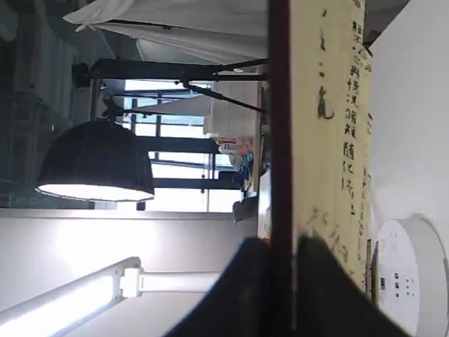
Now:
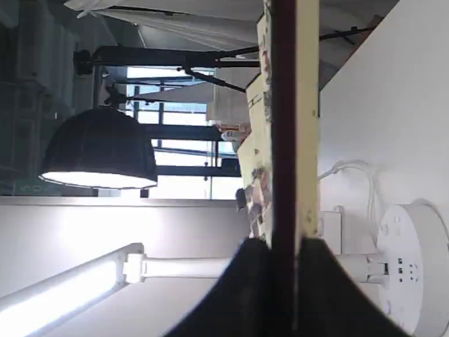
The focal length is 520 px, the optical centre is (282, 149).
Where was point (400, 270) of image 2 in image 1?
[397, 285]
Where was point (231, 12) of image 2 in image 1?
[229, 26]
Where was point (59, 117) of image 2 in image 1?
[56, 130]
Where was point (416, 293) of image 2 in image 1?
[412, 308]
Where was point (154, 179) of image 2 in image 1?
[151, 191]
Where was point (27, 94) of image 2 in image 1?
[24, 106]
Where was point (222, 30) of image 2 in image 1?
[220, 43]
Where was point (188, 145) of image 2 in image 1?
[185, 158]
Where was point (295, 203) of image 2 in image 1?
moved
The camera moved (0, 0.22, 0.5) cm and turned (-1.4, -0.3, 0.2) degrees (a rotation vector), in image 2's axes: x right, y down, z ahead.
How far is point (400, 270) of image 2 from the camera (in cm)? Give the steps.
Match in image 1: (397, 285)
Lens distortion: small
Without the rotation = (397, 285) rotated by (1.4, 0.3, -0.2) degrees = (400, 271)
Disparity in y = 271 - 270 = 1 px, too small to triangulate
Estimated depth ≈ 54.9 cm
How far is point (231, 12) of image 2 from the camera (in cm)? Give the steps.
Match in image 1: (229, 26)
Lens distortion: small
Without the rotation = (229, 26) rotated by (1.4, 0.3, -0.2) degrees = (231, 13)
Disparity in y = 13 - 12 = 1 px, too small to triangulate
Estimated depth ≈ 241.3 cm
